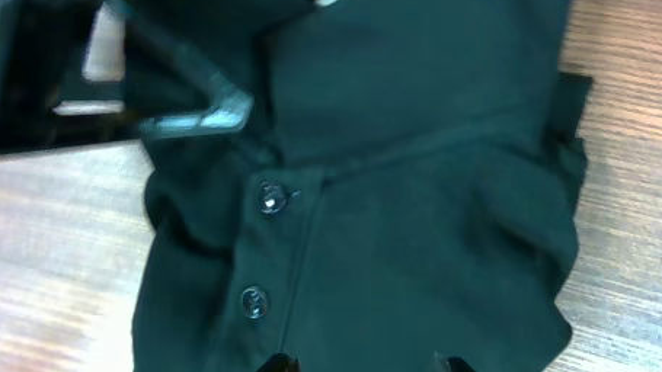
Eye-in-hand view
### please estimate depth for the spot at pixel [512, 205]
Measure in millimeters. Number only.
179

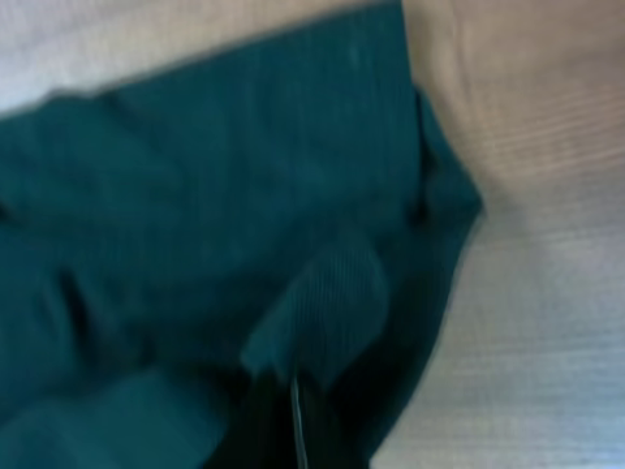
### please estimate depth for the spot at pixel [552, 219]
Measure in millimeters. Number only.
192

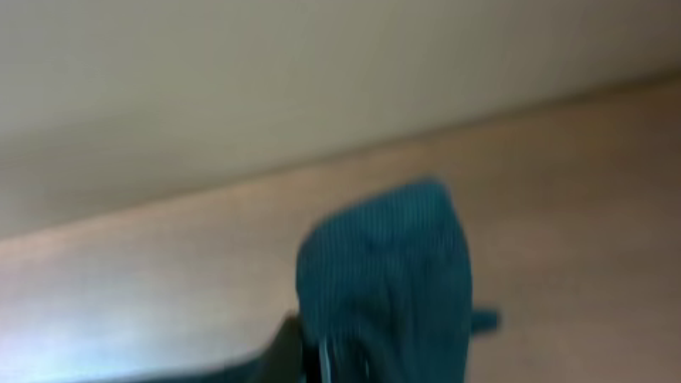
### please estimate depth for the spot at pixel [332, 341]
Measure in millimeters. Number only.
78

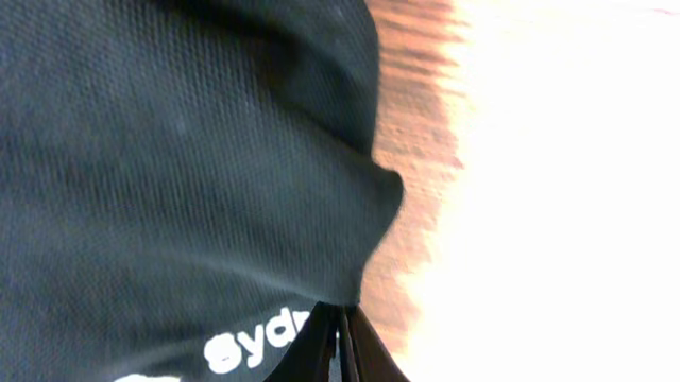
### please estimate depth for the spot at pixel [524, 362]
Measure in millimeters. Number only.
113

